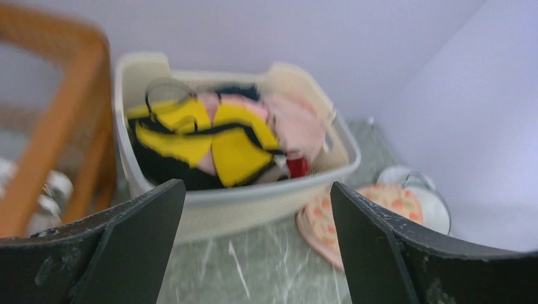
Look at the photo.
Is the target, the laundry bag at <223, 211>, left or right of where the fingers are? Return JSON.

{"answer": "left"}

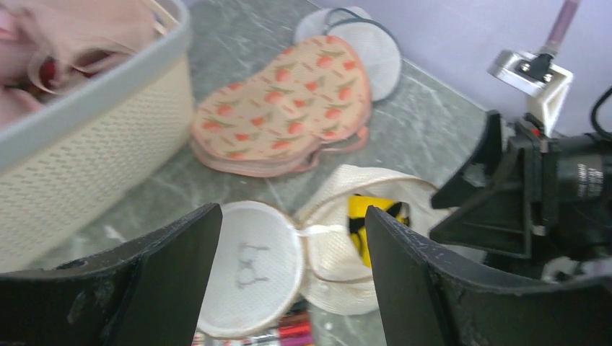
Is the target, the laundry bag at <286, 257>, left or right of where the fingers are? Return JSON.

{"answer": "left"}

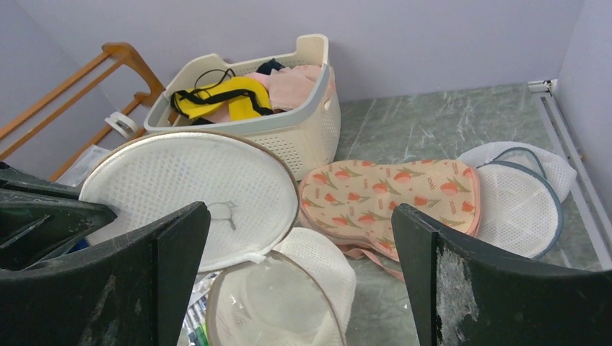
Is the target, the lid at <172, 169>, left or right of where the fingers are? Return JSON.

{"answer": "left"}

